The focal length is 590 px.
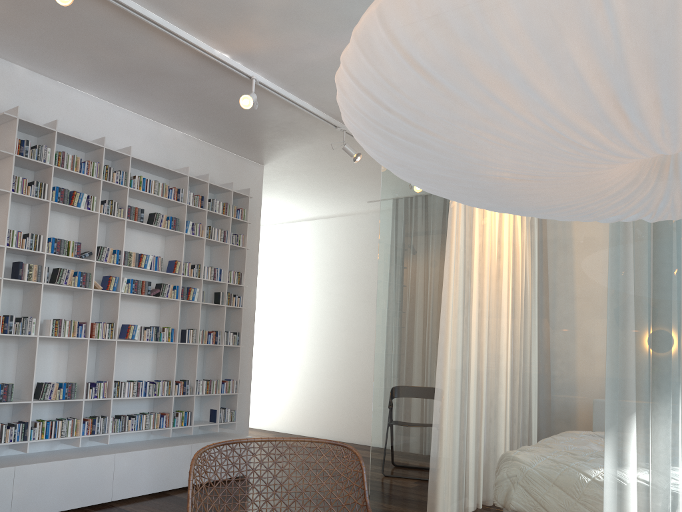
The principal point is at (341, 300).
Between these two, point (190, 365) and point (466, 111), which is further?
point (190, 365)

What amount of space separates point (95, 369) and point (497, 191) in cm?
353

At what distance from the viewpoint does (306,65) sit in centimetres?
360

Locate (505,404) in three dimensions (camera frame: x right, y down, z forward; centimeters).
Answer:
(73, 46, 259)

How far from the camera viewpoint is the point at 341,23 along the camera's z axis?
312cm

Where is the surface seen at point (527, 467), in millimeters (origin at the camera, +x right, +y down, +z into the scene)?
(797, 713, 2512)

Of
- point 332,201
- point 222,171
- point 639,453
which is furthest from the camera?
point 332,201

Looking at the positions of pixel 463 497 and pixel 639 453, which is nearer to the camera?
pixel 639 453

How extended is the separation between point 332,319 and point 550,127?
20.8 ft

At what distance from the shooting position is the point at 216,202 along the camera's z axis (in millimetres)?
4820

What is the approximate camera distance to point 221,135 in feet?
15.9

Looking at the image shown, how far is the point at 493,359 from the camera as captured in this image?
265 cm

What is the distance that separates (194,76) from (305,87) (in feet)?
2.35

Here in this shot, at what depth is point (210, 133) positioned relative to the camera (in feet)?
15.8

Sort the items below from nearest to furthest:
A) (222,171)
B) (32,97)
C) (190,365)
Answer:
(32,97) < (190,365) < (222,171)

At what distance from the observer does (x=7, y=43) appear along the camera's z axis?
3.49 m

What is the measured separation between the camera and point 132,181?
419 centimetres

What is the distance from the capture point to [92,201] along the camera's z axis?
3942 millimetres

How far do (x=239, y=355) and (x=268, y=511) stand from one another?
1.51 meters

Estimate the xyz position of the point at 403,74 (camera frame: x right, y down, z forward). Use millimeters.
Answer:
(108, -393, 1024)

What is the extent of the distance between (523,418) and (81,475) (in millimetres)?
2729

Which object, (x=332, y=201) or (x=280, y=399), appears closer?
(x=332, y=201)

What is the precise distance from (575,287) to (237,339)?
124 inches
